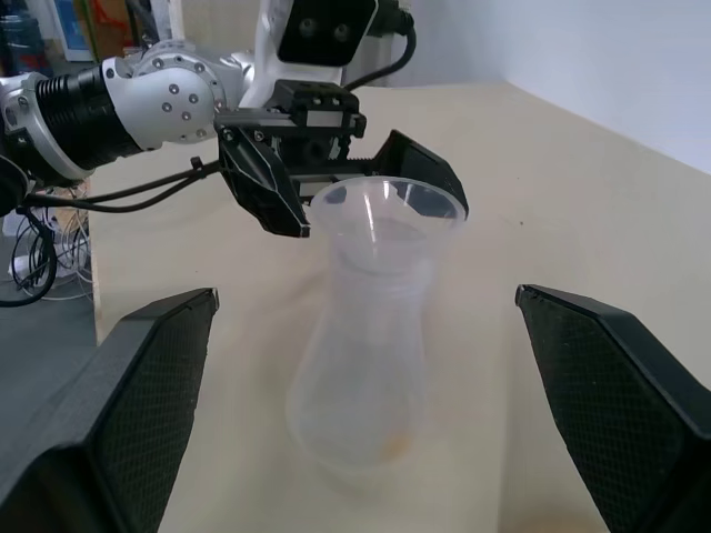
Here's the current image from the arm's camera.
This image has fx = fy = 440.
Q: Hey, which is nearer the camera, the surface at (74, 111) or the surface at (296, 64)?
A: the surface at (296, 64)
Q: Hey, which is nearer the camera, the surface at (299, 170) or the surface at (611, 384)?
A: the surface at (611, 384)
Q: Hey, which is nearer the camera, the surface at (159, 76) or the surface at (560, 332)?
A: the surface at (560, 332)
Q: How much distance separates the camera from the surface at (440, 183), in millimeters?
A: 213 mm
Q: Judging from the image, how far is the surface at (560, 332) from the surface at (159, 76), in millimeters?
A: 255 mm
